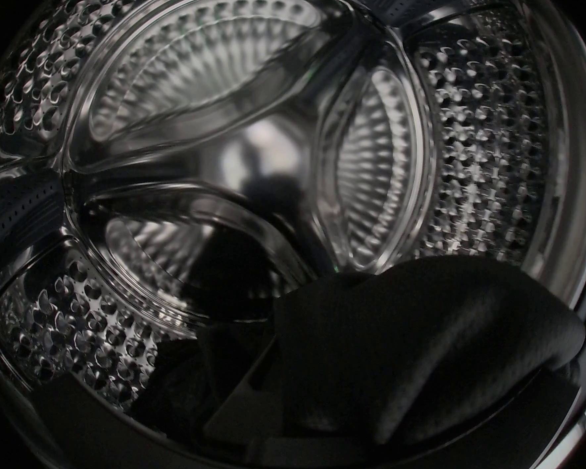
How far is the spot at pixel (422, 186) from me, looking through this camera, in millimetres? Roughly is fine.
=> 230 mm.
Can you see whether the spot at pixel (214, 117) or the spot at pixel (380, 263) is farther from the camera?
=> The spot at pixel (380, 263).
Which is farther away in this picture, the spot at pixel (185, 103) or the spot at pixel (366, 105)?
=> The spot at pixel (366, 105).
